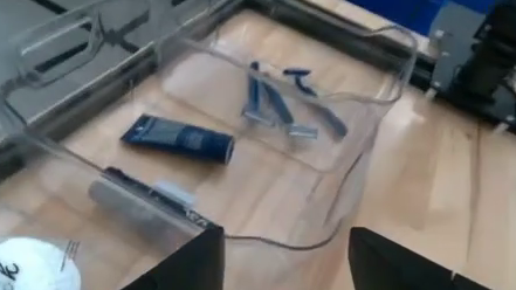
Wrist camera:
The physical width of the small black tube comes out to 1.2 inches.
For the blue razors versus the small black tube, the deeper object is the blue razors.
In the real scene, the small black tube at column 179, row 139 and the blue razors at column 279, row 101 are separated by 5.8 inches, point to point.
